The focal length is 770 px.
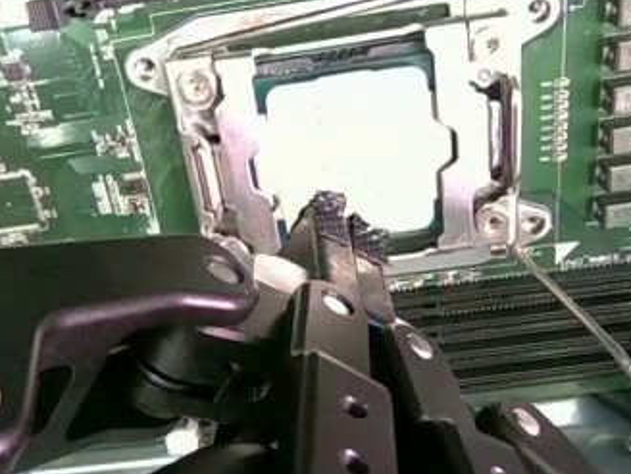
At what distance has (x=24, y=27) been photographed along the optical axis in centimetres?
18.3

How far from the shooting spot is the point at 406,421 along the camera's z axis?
0.343 ft

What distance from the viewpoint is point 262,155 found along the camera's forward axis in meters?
0.192

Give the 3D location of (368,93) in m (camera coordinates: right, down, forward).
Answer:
(0.012, -0.033, 0.185)

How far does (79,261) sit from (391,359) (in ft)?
0.161

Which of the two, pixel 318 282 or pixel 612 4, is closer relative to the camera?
pixel 318 282

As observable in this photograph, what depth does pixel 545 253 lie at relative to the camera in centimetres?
21.6

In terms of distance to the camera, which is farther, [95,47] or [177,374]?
[95,47]

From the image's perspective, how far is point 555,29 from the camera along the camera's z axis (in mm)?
187

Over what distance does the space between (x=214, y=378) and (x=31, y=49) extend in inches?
4.42

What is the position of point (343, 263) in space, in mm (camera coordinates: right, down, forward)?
(5, 5, 142)

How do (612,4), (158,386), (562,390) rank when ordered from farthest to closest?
1. (562,390)
2. (612,4)
3. (158,386)

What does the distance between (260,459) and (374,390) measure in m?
0.019

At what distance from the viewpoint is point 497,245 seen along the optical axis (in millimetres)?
210

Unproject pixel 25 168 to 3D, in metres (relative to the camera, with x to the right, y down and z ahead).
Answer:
(-0.076, -0.018, 0.199)

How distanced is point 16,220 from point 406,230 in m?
0.106

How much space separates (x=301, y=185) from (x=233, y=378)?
0.090m

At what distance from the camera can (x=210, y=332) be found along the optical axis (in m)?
0.109

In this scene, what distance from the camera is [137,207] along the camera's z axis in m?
0.205

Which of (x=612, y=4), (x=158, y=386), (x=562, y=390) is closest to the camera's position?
(x=158, y=386)

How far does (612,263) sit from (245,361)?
14.2 centimetres

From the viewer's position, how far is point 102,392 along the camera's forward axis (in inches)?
4.24

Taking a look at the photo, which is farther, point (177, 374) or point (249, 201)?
point (249, 201)
